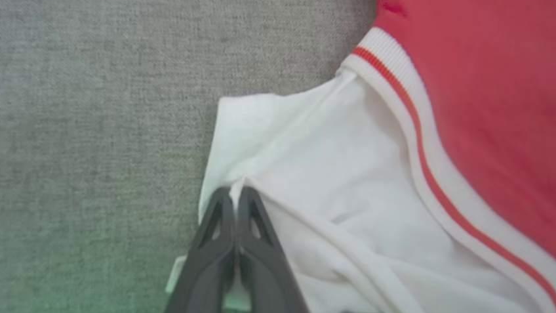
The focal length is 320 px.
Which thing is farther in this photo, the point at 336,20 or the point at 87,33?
the point at 336,20

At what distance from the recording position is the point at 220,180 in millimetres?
97

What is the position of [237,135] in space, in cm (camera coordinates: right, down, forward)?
(-1.3, -0.7, 10.0)

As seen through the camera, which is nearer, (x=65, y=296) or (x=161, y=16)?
(x=65, y=296)

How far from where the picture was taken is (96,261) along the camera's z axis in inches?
3.33

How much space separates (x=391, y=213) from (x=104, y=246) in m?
0.088

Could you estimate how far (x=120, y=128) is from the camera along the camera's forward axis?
9.4cm

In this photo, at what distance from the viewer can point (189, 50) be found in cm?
10.6

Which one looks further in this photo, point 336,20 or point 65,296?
point 336,20

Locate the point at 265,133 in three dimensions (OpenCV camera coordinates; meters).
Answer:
(-0.004, -0.007, 0.104)

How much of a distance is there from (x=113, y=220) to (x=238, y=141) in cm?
4.3

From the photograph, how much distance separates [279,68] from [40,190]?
84 mm

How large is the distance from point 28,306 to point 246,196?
0.065 m

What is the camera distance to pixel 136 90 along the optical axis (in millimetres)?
98

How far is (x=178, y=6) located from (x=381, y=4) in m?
0.076

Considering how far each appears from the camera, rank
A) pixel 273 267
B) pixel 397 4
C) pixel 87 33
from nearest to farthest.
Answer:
pixel 273 267
pixel 87 33
pixel 397 4

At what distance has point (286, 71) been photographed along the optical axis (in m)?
0.113

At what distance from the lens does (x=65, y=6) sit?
0.324 ft

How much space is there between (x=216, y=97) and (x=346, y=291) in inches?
2.86

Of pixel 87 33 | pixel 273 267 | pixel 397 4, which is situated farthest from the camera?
pixel 397 4

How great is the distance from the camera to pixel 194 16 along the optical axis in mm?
109

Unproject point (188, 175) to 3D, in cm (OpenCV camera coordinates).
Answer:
(-2.7, 0.6, 9.6)

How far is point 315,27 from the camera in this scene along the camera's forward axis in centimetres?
12.0
